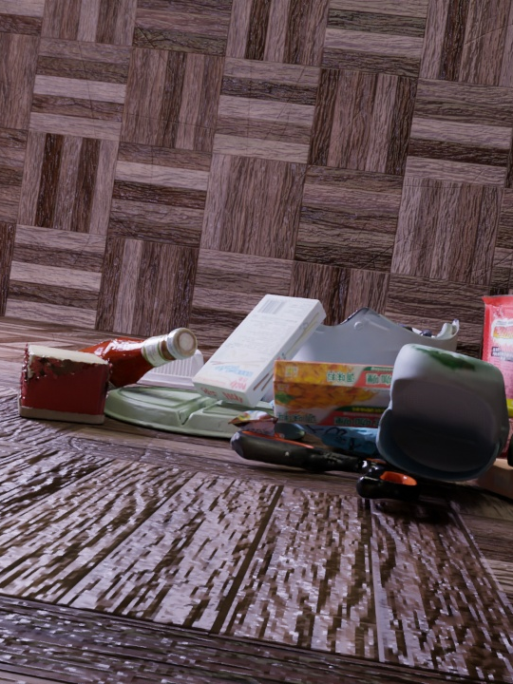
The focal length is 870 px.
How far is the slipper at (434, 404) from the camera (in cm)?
69.4
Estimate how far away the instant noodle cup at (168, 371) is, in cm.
140.5
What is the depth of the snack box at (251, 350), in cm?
99.9
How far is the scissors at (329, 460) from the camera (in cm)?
74.4
